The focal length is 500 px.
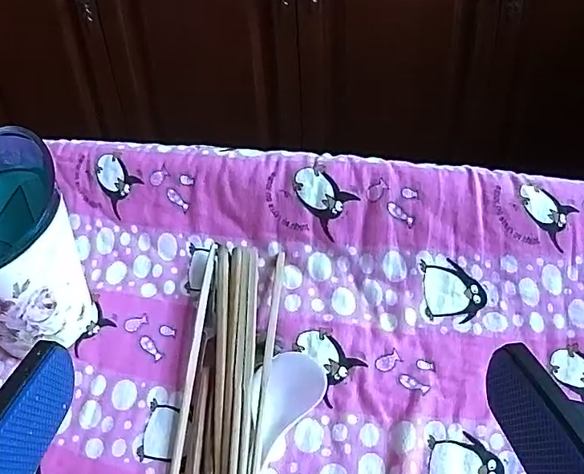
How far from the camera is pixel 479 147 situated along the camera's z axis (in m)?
1.053

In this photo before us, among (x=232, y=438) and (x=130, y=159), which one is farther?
(x=130, y=159)

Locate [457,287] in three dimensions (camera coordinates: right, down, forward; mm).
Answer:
(130, 40, 372)

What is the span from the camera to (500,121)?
997 millimetres

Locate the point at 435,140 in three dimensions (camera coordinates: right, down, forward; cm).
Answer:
(32.0, -21.0, 105.0)

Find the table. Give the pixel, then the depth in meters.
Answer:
(548,200), 0.378 meters

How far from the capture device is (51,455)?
0.943 feet

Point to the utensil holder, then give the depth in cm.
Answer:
(10,256), 27.1 cm

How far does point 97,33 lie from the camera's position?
0.900 metres

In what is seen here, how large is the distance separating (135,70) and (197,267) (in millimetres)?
715

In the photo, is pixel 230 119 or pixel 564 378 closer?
pixel 564 378

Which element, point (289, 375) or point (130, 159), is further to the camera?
point (130, 159)

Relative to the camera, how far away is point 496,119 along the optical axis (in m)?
0.998

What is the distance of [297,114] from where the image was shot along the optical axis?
1.026m

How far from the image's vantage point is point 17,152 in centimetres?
32.7

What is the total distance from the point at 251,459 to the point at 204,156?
0.261 m

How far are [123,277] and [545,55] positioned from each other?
913 mm

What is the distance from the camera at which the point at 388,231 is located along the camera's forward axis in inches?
15.46

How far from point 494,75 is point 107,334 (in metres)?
0.893
